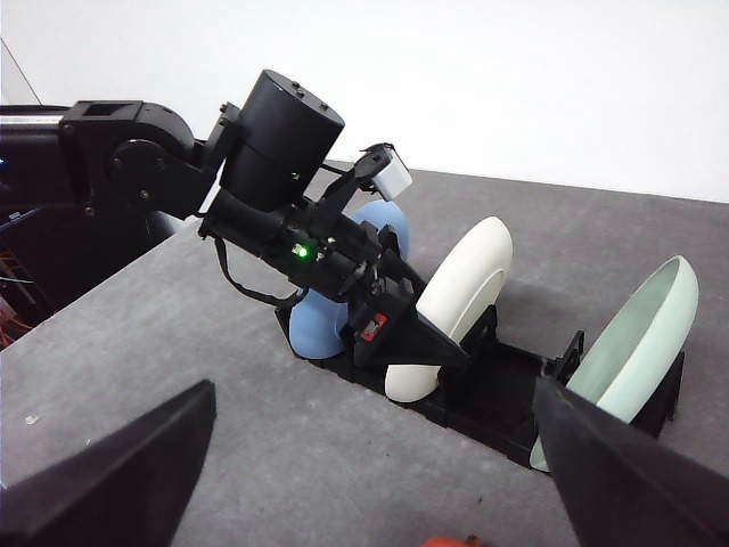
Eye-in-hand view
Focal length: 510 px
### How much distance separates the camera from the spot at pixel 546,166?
Depth: 82.1 cm.

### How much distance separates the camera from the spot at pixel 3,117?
Depth: 30.0 cm.

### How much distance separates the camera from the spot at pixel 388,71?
Depth: 88.7 cm.

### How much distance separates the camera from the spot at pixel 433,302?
Depth: 40.7 cm.

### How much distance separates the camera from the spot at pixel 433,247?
Depth: 76.7 cm.

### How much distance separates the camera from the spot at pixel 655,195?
Depth: 74.0 cm.

